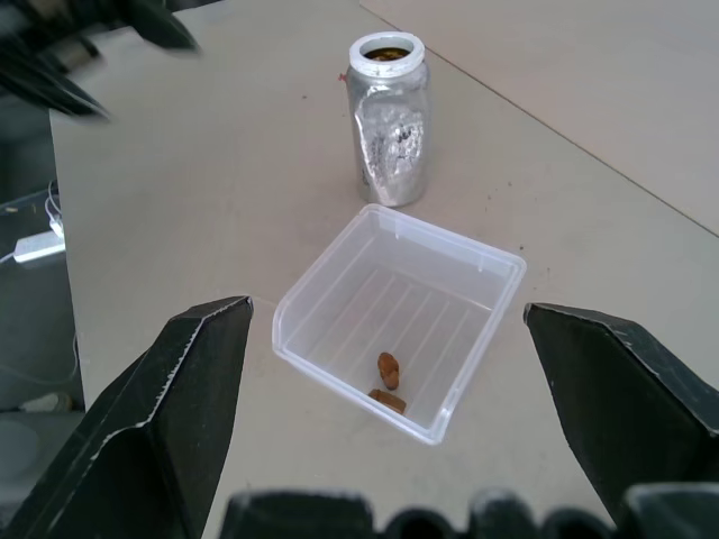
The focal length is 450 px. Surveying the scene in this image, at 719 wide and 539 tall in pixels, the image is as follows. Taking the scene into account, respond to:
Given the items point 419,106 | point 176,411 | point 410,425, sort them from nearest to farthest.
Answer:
point 176,411, point 410,425, point 419,106

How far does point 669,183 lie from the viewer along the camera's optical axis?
32.4 centimetres

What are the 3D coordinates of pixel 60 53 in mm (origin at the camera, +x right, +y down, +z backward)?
(-166, -122, -247)

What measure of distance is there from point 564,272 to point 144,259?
0.956ft

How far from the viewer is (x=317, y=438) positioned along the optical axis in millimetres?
233

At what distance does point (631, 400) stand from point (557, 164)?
32.3 centimetres

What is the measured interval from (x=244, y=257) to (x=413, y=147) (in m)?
0.142

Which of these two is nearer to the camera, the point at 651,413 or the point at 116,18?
the point at 651,413

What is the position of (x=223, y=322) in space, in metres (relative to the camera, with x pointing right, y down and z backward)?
(-0.025, 0.010, -0.083)

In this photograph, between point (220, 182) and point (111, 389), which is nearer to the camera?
point (111, 389)

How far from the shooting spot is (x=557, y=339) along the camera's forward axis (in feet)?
0.293

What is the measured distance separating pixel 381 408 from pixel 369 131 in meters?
0.176

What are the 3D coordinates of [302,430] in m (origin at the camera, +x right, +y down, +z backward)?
(-0.027, 0.086, -0.236)

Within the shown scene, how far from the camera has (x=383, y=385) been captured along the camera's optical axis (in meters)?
0.247

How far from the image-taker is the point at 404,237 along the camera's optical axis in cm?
28.2

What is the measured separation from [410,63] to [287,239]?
0.475ft

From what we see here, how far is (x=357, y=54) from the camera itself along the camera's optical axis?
0.881 ft

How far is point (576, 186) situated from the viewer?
333mm

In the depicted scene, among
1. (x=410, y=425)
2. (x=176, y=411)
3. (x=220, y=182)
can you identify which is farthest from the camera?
(x=220, y=182)

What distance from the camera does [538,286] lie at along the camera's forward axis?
282 millimetres

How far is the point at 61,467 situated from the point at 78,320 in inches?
11.01

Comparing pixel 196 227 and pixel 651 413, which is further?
pixel 196 227

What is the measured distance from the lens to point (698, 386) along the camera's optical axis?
0.205ft
